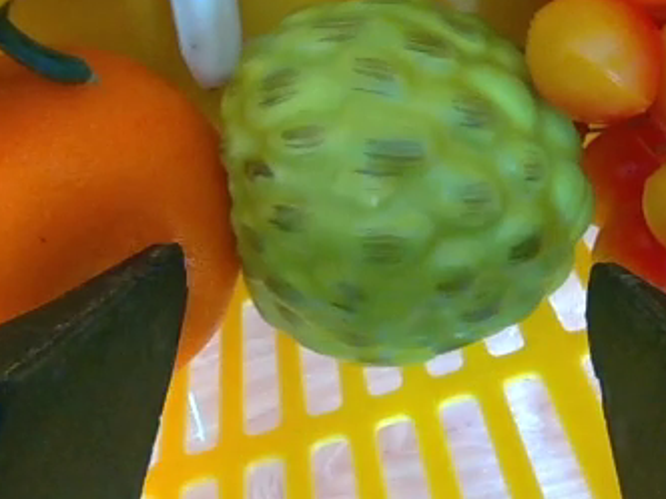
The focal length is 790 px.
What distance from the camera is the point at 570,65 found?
5.11 inches

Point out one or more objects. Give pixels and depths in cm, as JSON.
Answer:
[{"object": "bumpy green fruit", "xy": [402, 173], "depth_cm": 12.8}]

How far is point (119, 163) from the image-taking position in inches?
5.60

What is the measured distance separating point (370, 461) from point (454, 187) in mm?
68

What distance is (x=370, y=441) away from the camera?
0.562 feet

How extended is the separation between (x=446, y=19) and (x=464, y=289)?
51 millimetres

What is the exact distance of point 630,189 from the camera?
0.481ft

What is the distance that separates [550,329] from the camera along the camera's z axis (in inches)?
6.98

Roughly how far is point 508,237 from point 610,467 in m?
0.055

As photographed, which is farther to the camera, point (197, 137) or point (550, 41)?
point (197, 137)

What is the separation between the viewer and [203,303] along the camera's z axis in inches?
6.21

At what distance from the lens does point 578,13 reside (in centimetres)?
13.0

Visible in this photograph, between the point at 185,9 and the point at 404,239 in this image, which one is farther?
the point at 185,9

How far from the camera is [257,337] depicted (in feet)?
0.645

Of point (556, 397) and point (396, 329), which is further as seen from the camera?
point (556, 397)

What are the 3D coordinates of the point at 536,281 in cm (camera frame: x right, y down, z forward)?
(3.7, 0.6, 14.1)

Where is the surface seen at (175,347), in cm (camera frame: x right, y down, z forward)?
(-2.9, 1.8, 14.9)
